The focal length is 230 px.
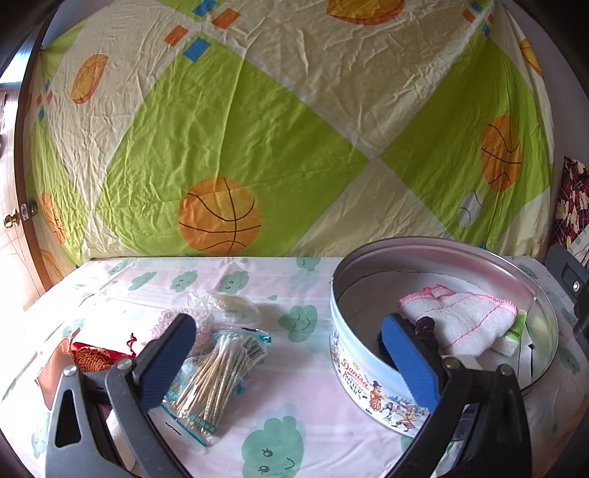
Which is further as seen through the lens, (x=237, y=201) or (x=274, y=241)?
(x=274, y=241)

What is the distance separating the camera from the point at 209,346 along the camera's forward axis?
0.191m

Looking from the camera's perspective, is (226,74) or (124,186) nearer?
(226,74)

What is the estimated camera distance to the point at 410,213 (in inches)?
13.72

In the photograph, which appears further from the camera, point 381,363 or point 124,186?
point 124,186

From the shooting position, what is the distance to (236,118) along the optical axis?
0.276 metres

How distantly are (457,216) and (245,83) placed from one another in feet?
1.380

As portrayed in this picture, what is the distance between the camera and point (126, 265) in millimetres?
410

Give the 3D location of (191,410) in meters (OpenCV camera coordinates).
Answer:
(-0.077, 0.128, 0.135)

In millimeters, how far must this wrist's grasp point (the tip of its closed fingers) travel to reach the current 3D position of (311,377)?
96

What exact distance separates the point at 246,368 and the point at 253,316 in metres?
0.072

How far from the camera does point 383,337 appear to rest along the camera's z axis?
10.5 centimetres

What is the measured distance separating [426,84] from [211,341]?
1.478 feet

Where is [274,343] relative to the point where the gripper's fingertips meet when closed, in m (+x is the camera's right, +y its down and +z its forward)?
(-0.014, 0.062, 0.093)

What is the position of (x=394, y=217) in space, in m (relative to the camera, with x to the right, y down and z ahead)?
(0.185, -0.059, 0.356)

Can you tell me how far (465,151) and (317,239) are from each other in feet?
1.070

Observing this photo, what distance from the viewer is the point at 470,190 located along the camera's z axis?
0.991ft

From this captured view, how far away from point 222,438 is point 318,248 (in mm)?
326

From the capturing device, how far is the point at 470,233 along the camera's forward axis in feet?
1.099

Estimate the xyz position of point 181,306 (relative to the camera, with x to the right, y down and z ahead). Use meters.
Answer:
(-0.148, 0.077, 0.282)

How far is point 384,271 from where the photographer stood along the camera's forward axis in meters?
0.306

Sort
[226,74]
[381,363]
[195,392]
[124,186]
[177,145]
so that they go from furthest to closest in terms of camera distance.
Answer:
[124,186]
[177,145]
[226,74]
[195,392]
[381,363]

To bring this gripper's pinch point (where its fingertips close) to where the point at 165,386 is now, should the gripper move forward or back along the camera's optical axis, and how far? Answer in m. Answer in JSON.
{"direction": "back", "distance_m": 0.061}

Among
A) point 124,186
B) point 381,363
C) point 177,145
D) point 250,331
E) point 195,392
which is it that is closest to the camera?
point 381,363

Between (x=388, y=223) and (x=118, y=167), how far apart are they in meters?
0.507

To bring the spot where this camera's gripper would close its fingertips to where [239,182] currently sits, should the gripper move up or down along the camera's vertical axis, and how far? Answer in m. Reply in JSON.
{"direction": "up", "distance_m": 0.138}

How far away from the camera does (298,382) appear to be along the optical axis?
0.176 m
